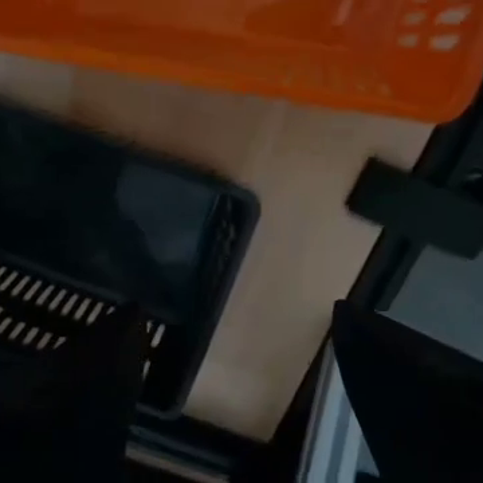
Prompt: Which horizontal and vertical shift centers the end effector on the orange basket at 380,55, in centimetres? Roughly is fine. Use signs: + is right and up.
Response: [6, 7]

Prompt: How far should the hand move laterally to line up with the black basket at 31,223, in centimetres? Roughly is fine. Count right as positive.
Response: -10

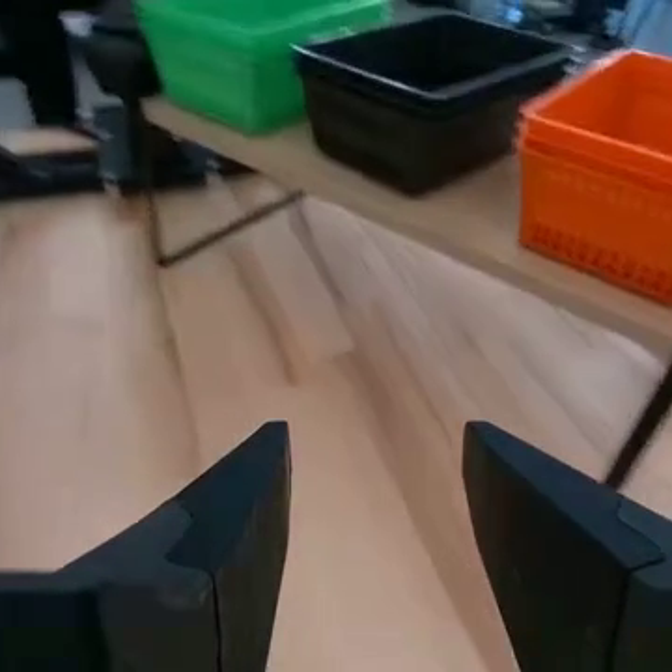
Prompt: Which horizontal and vertical shift centers the end effector on the green basket at 223,40, in centimetres? Roughly is fine. Use signs: + is right and up.
Response: [-8, 10]

Prompt: How far should the hand move laterally to line up with the orange basket at 661,185, in centimetres? Roughly is fine. Use signs: + is right.
Response: 13

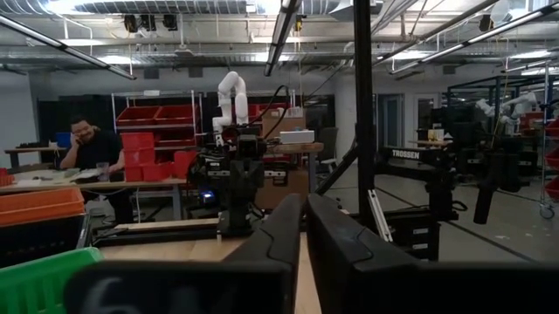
Prompt: Which horizontal and vertical shift centers the end effector on the black basket at 33,240, in centimetres? Roughly is fine. Use signs: + is right and up.
Response: [-23, -10]

